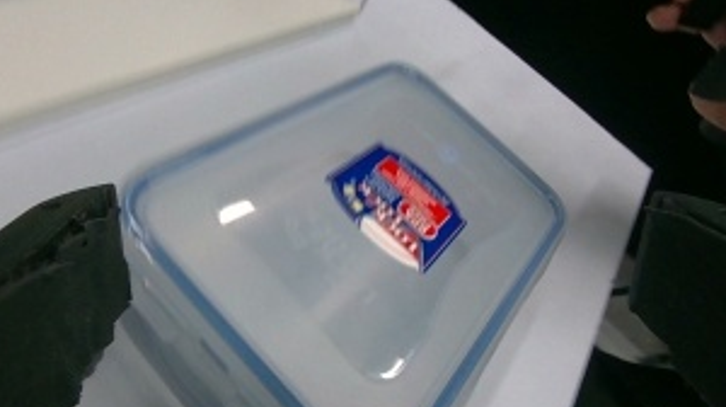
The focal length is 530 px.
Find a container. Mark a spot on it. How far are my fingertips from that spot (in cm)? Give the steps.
Where the fingertips would meet: pixel (374, 224), depth ≈ 11.4 cm
Container: pixel (344, 233), depth ≈ 18.6 cm
Ahead = object depth - fingertip depth = 18.6 - 11.4 = 7.2 cm
Right of the fingertips ≈ -0.4 cm
Down from the fingertips ≈ 0.8 cm
Distance = sqrt(ahead^2 + right^2 + down^2) = sqrt(7.2^2 + (-0.4)^2 + 0.8^2) = 7.3 cm
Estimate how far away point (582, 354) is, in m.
0.301
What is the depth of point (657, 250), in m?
0.085
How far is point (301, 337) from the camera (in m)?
0.156
